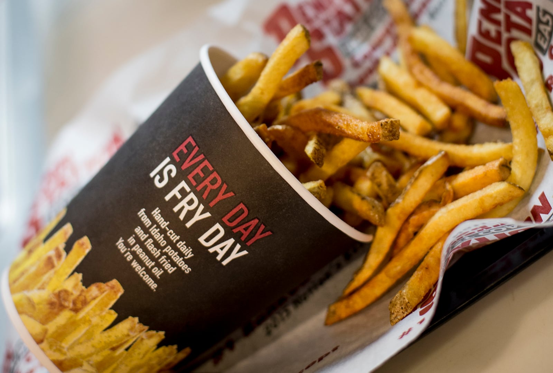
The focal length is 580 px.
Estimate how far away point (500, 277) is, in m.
0.205
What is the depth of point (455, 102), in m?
0.239
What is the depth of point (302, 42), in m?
0.208
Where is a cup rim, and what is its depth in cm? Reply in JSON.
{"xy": [266, 150], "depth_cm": 19.3}
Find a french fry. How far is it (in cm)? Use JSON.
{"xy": [422, 246], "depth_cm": 20.7}
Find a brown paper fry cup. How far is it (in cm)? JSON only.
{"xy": [170, 242], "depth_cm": 20.4}
